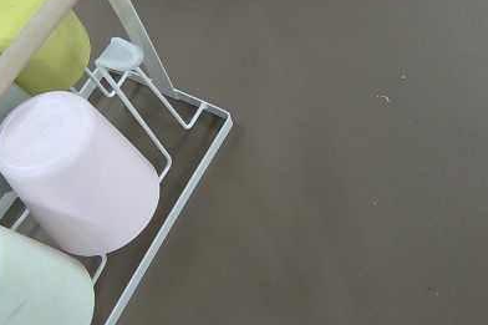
Prompt: How much jaw opening does the cup located at (x=85, y=182) require?
Response: 63 mm

Prompt: how long is the cup located at (x=85, y=182)
Response: 99 mm

Prompt: What's the range from the camera to the cup located at (x=85, y=182)?
Response: 306 mm

